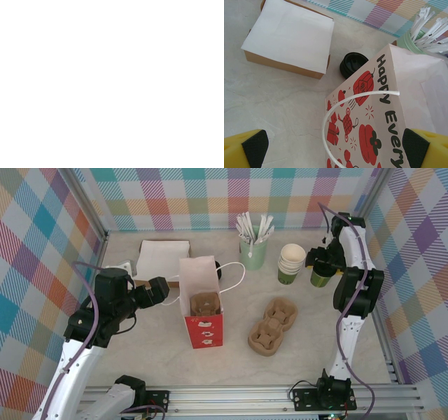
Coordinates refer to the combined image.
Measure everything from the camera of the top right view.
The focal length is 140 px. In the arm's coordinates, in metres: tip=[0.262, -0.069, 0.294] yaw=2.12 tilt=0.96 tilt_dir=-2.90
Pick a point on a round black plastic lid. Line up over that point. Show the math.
Round black plastic lid: pixel (353, 63)
Spot straight below the gripper: (289, 146)
Offset right in the picture ≈ 0.162 m
Offset up in the picture ≈ 0.241 m
Picture right, in the arm's axes = (cos(yaw), sin(yaw)) = (cos(2.12), sin(2.12)) = (-0.522, 0.853)
Picture up, in the arm's axes = (-sin(yaw), cos(yaw)) = (-0.853, -0.522)
Move = offset right × picture right + offset up × picture up = 0.162 × (-0.522, 0.853) + 0.241 × (-0.853, -0.522) = (-0.290, 0.012) m
New position = tip + move = (0.262, -0.069) + (-0.290, 0.012) = (-0.028, -0.057) m
Length of the move = √((-0.290)² + 0.012²) = 0.290 m
Lined up to begin with (within 0.02 m)? 0.290 ≥ 0.02, so no
